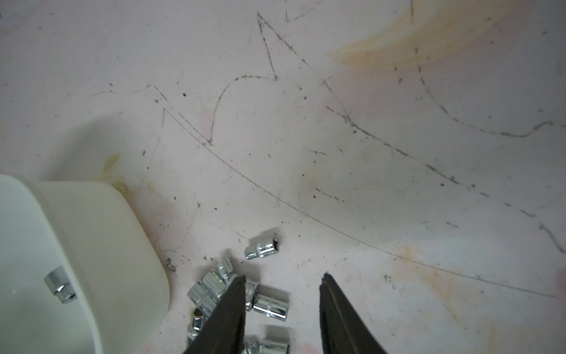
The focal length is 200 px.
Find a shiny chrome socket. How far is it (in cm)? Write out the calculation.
Position in the image: (266, 247)
Endpoints: (244, 253), (278, 243)
Size in the image = √((278 − 244)² + (253 − 243)²) = 35 px
Actual size ≈ 2.9 cm
Depth = focal length × actual size ÷ size in the image = 200 × 2.9 ÷ 35 = 16.6 cm
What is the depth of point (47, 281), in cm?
20.1
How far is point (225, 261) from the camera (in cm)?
15.8
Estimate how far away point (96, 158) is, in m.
0.202
